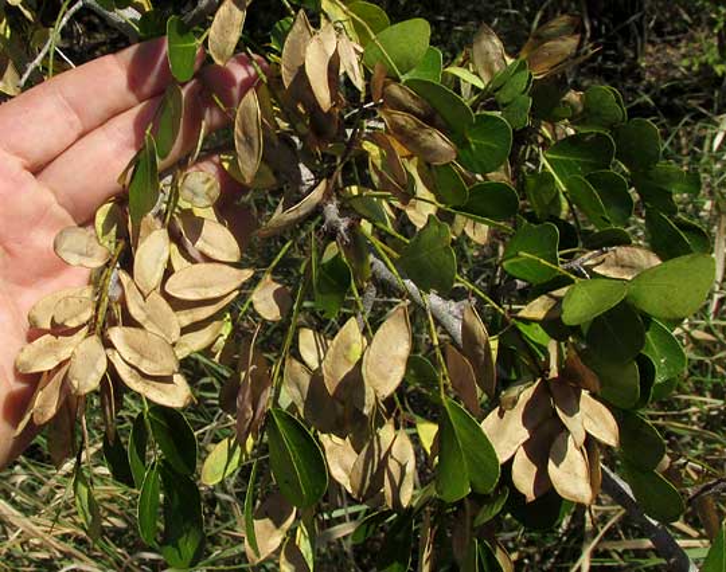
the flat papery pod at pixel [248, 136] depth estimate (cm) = 50.4
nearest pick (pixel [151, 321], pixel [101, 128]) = pixel [151, 321]
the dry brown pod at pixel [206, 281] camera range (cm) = 51.9
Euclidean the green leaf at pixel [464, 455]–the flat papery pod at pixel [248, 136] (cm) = 13.5
